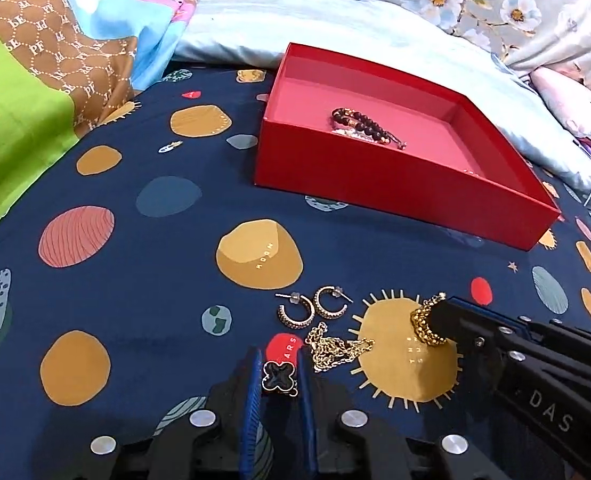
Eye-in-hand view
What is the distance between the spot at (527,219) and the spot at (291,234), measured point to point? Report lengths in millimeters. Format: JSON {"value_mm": 185}
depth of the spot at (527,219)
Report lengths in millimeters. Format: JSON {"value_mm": 209}
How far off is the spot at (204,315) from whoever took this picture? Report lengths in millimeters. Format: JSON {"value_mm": 142}
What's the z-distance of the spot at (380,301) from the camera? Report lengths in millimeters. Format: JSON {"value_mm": 169}
